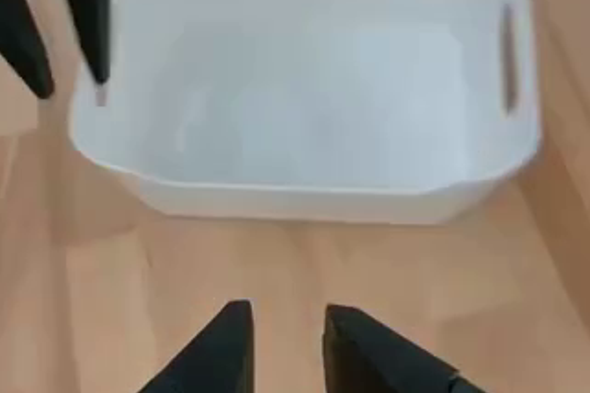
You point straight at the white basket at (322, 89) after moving 3.5 centimeters right and 0.7 centimeters up.
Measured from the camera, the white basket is 34.0 centimeters away.
